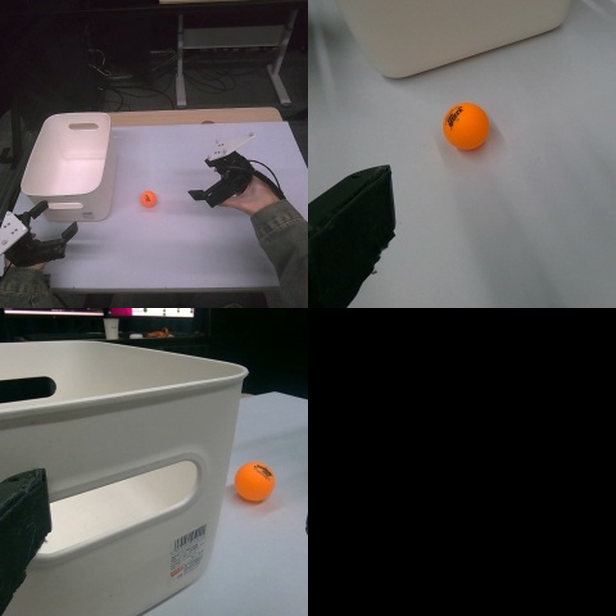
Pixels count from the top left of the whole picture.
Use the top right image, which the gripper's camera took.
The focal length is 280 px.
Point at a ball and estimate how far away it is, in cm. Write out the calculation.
Position in the image: (466, 126)
Edge pixels: (466, 103), (466, 150)
Apparent span = 150 - 103 = 47 px
True span ≈ 4.0 cm
Depth = focal length × true span / apparent span = 280 × 4.0 / 47 = 23.8 cm
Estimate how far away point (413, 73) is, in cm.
29.9
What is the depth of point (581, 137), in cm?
26.0
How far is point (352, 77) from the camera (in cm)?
30.5
